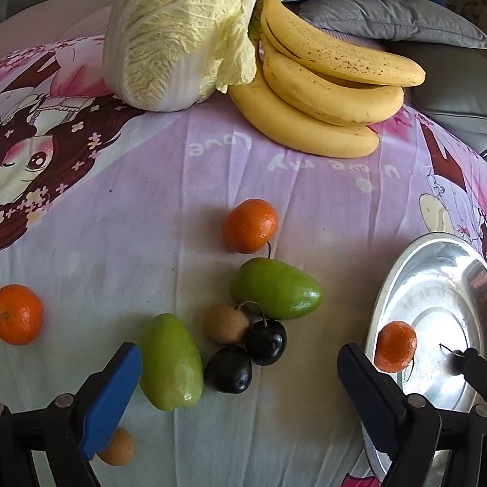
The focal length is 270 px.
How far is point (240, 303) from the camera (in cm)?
15.5
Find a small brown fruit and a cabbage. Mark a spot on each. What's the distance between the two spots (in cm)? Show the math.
Small brown fruit: at (226, 324), depth ~ 14.8 cm
Cabbage: at (161, 70), depth ~ 14.3 cm
Offset in the image plane ~ 18.1 cm
Depth offset = 14.8 - 14.3 = 0.5 cm
Distance = sqrt(offset in the image plane**2 + depth offset**2) = sqrt(18.1**2 + 0.5**2) = 18.1 cm
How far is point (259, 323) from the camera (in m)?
0.15
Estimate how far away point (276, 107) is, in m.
0.19
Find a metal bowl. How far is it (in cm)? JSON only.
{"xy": [440, 287], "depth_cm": 20.0}
